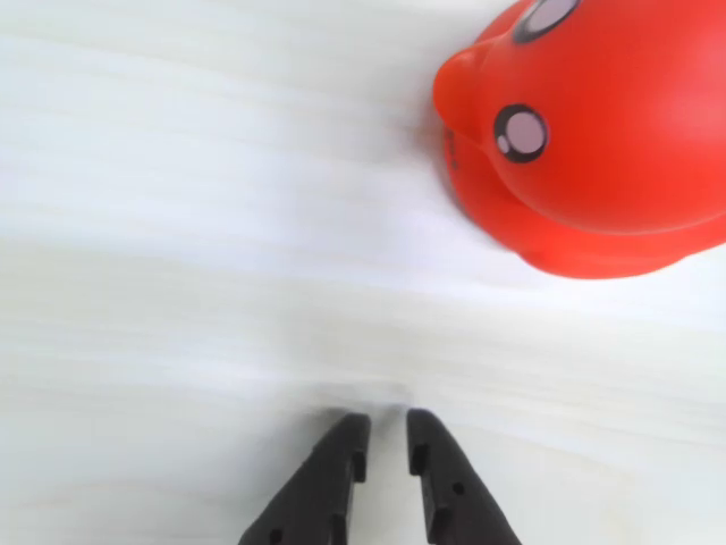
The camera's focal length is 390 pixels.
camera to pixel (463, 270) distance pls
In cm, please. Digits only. 10.0
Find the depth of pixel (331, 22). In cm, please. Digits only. 10.0
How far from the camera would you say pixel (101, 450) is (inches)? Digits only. 4.0
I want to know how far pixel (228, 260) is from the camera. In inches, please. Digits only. 3.9
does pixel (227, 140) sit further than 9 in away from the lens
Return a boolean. False
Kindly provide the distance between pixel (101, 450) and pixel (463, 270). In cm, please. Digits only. 10.4
